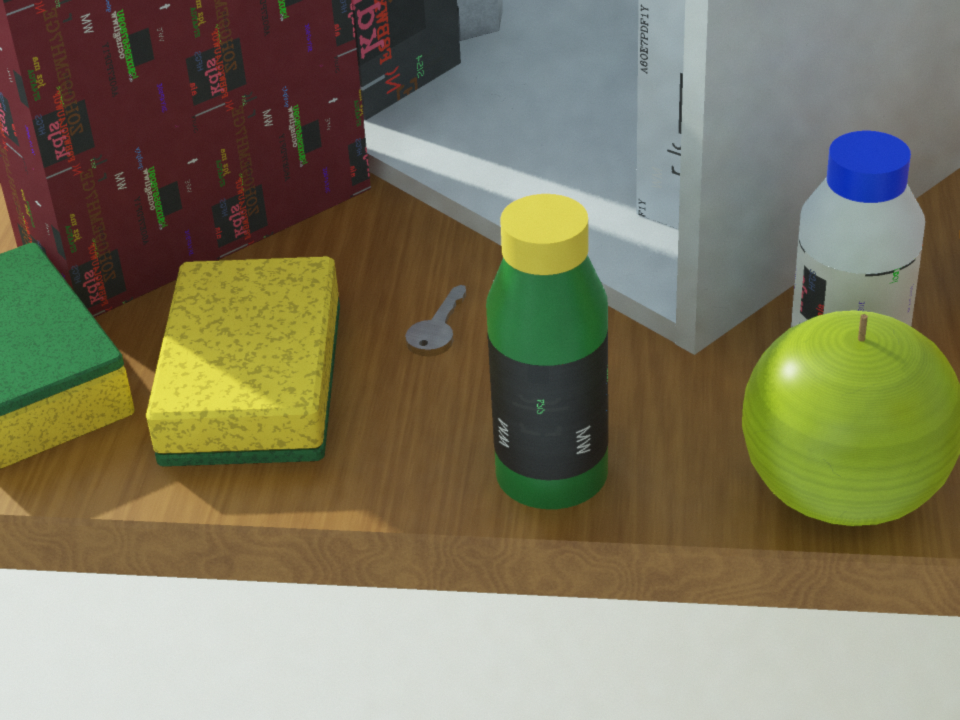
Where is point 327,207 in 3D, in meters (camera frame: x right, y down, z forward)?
(-0.071, -0.071, 0.813)

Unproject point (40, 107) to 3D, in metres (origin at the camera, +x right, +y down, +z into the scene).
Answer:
(-0.174, -0.100, 0.689)

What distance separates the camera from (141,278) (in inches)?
30.03

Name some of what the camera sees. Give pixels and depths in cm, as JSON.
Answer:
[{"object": "sponge", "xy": [246, 363], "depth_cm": 68.5}, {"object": "key", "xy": [435, 329], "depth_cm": 73.4}]

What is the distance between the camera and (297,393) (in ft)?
2.196

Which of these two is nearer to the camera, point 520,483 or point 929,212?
point 520,483

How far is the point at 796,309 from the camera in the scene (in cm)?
69.6

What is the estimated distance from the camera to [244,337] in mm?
698

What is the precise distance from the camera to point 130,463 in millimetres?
683

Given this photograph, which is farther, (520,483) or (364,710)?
(364,710)

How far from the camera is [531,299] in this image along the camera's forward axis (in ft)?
1.959

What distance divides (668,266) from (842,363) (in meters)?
0.162

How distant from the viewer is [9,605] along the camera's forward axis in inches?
68.54

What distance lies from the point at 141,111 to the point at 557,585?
0.857 ft

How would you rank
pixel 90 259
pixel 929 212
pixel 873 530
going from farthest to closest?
1. pixel 929 212
2. pixel 90 259
3. pixel 873 530

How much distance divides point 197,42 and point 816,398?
0.301m

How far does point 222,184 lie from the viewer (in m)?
0.766

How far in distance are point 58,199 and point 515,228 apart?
0.224 metres
